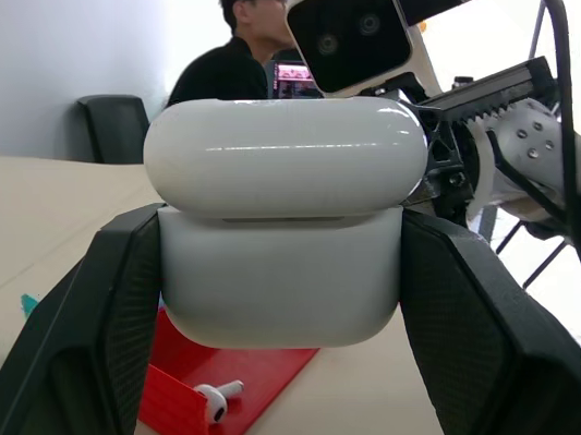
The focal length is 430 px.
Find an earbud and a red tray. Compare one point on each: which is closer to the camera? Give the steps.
Earbud: at (218, 395), depth ≈ 22.5 cm
Red tray: at (172, 408), depth ≈ 20.3 cm
Depths: 20.3 < 22.5
Closer to the camera: red tray
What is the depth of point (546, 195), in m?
0.196
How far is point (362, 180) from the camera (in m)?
0.079
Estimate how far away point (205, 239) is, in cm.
8.7
